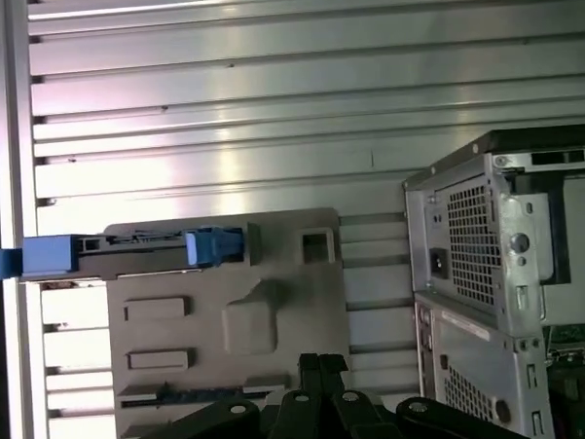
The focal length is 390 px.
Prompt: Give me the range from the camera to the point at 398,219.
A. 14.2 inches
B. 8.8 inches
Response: A

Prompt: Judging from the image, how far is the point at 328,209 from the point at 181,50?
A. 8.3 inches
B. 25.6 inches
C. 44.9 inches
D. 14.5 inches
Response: A

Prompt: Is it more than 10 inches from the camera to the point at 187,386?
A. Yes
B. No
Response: A

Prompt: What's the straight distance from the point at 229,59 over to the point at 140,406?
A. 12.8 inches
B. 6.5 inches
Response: A

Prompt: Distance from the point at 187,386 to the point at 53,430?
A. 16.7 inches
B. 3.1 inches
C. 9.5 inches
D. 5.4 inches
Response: D

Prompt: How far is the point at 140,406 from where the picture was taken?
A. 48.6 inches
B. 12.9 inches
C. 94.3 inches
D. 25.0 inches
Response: B

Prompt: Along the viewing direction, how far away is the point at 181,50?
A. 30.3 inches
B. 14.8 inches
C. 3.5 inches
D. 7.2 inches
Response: B

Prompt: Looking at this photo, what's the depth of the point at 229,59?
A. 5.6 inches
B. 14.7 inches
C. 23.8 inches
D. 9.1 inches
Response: B

